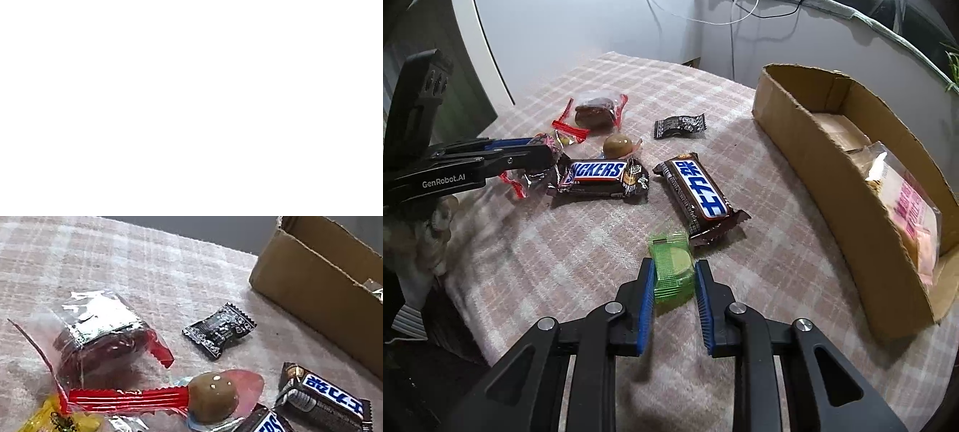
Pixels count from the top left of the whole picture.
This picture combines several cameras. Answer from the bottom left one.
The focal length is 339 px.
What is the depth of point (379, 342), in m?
0.232
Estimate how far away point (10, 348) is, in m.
0.172
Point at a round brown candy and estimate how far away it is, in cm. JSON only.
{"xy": [212, 395], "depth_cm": 16.7}
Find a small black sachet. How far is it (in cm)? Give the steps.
Pixel: (219, 329)
Edge pixels: (209, 316), (231, 345)
Size in pixels = √((231 − 209)² + (345 − 316)²) = 36 px
Real size ≈ 2.4 cm
Distance from the camera = focal length × real size / size in pixels = 339 × 2.4 / 36 = 22.6 cm
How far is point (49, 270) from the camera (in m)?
0.225
